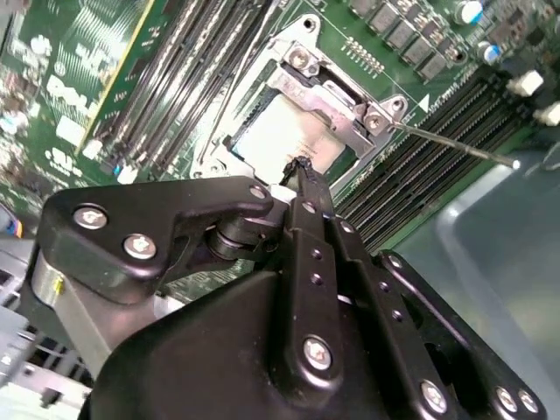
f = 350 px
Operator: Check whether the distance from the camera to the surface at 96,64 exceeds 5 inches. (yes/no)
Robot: yes
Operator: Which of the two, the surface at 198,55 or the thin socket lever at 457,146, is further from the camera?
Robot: the surface at 198,55
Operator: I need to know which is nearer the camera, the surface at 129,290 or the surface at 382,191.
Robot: the surface at 129,290
